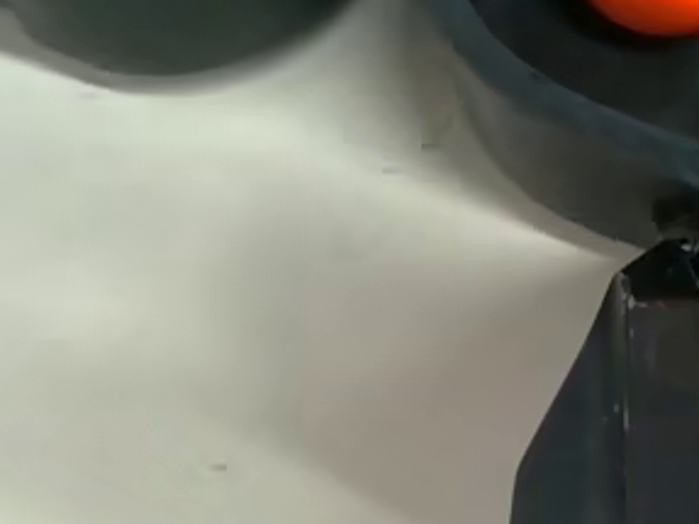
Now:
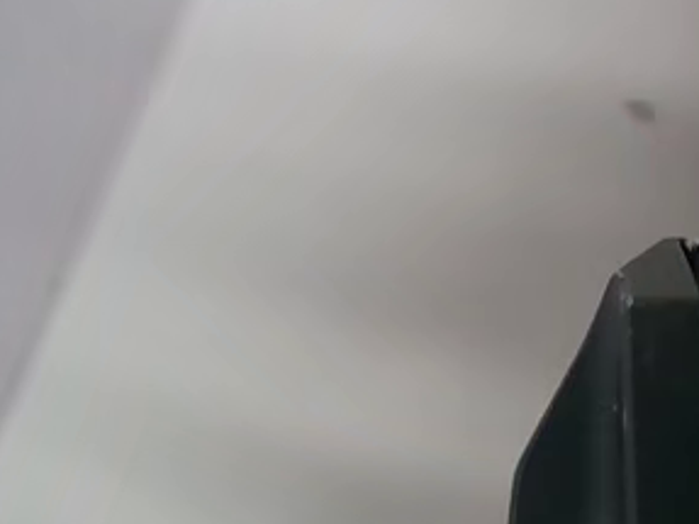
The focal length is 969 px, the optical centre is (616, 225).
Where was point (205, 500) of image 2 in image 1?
out of view
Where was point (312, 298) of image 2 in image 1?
out of view
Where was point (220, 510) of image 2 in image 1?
out of view
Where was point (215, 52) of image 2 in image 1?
out of view
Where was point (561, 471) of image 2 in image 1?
on the gripper
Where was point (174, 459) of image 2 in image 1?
out of view
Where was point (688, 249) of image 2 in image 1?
on the gripper
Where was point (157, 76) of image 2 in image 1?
out of view
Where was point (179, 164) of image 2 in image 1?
out of view
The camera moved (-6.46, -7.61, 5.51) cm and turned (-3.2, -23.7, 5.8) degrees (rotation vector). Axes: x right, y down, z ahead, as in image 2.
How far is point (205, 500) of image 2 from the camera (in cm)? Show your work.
Same point in image 1: out of view, so can't triangulate
Estimated depth ≈ 12.0 cm
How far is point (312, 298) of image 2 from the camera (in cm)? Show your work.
Same point in image 1: out of view, so can't triangulate
Estimated depth ≈ 12.3 cm
